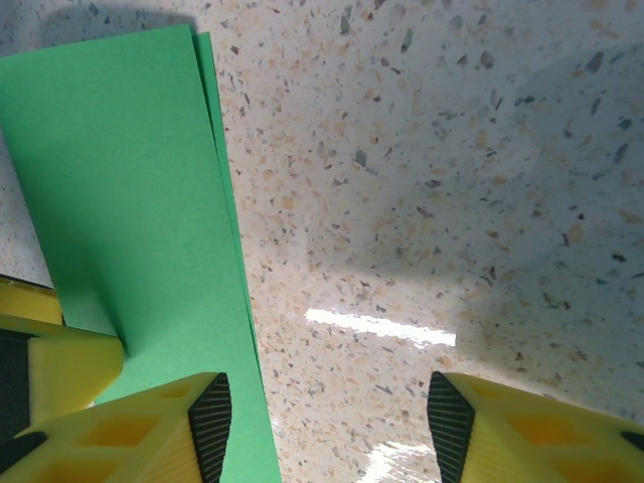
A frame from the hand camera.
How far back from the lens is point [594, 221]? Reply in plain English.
Relative to the camera, point [594, 221] sits at a depth of 7.9 cm.
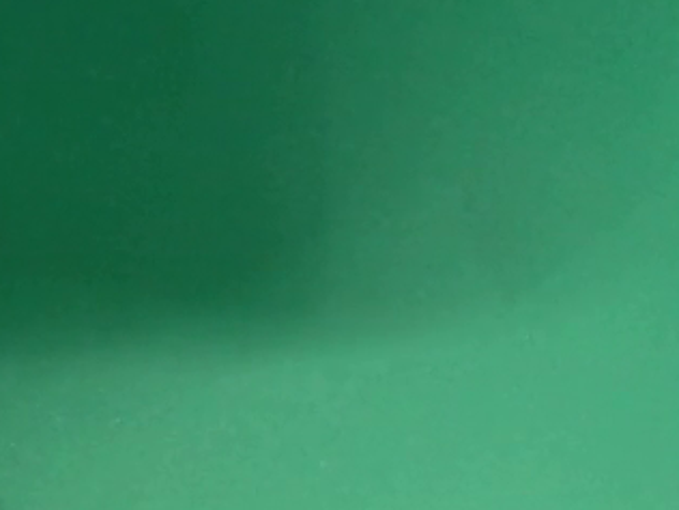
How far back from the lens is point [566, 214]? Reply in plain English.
Relative to the camera, point [566, 214] sits at a depth of 12.1 cm.
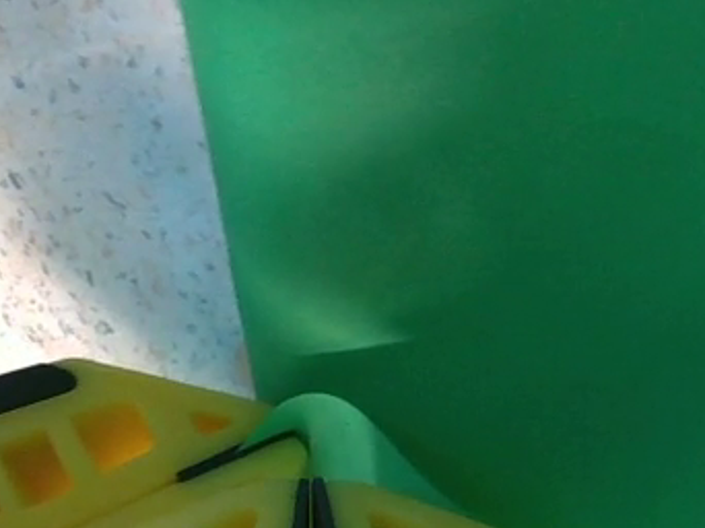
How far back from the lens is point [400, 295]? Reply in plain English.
Relative to the camera, point [400, 295] sits at a depth of 10.7 cm.
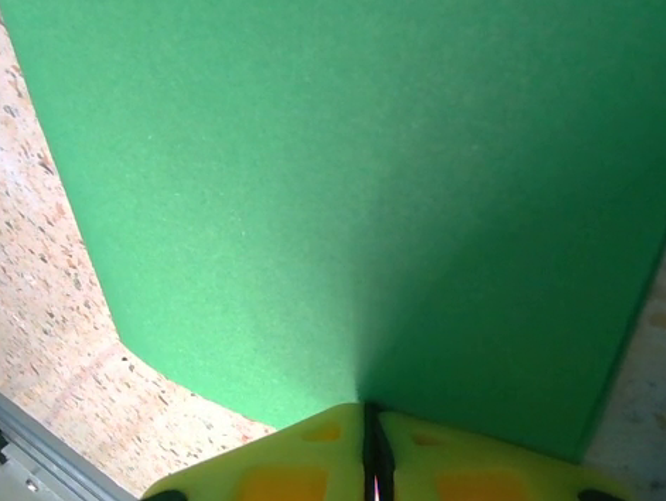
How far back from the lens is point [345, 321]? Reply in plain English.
Relative to the camera, point [345, 321] sits at a depth of 8.2 cm.
